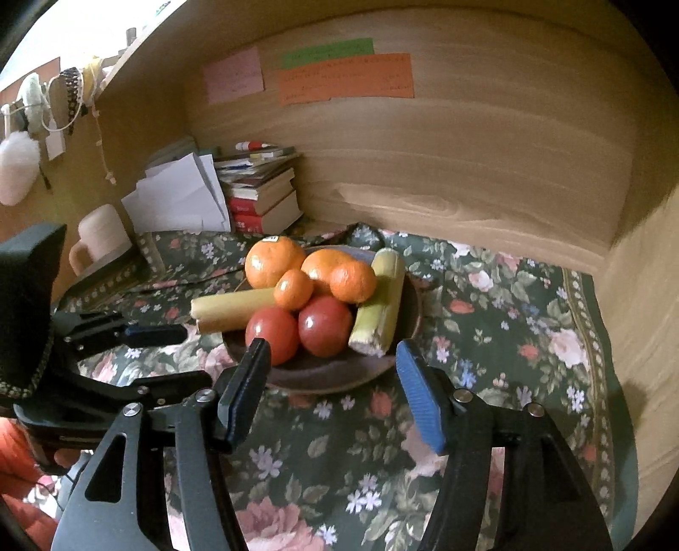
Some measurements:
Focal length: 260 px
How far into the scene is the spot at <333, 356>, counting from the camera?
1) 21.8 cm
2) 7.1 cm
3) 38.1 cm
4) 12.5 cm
1)
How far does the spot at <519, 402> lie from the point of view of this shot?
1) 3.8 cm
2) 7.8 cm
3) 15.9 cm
3)
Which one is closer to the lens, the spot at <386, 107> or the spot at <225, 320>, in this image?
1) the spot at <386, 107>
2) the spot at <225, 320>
2)
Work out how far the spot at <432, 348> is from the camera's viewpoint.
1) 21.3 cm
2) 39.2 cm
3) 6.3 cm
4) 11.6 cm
1)
